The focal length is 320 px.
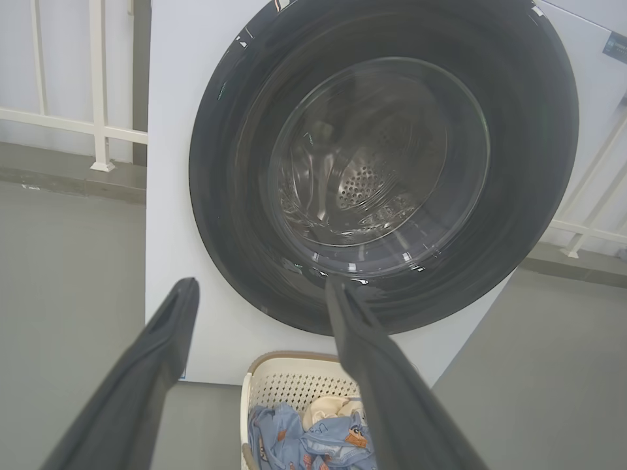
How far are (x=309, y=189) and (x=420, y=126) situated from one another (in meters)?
0.167

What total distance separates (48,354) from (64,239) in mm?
417

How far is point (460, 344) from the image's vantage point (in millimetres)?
652

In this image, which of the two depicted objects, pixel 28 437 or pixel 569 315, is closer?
pixel 28 437

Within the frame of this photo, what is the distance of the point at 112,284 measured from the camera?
0.751 meters

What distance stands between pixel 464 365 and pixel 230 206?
2.503ft

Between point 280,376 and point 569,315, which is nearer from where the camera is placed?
point 280,376

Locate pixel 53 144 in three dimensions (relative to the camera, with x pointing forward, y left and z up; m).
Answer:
(1.080, 0.974, 0.340)

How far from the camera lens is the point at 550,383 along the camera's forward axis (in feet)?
2.934

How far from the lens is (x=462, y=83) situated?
1.285 feet

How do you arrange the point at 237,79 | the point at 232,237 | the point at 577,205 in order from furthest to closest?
the point at 577,205 → the point at 232,237 → the point at 237,79

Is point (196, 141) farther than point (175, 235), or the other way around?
point (175, 235)

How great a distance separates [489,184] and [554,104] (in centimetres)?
11.3

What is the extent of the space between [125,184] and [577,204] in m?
1.814

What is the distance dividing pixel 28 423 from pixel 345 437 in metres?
0.508

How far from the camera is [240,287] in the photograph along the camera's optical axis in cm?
45.6

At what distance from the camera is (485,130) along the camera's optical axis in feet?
1.378

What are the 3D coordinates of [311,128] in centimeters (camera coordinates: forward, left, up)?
(41.9, 0.3, 13.7)

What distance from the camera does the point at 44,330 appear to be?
1.940 ft

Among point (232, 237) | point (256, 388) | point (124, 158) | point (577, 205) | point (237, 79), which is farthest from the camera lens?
point (577, 205)

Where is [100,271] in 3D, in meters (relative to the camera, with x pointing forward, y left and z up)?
(0.780, 0.551, -0.096)

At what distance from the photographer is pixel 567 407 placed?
2.736 ft

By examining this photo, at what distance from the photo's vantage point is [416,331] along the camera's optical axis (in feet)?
2.004
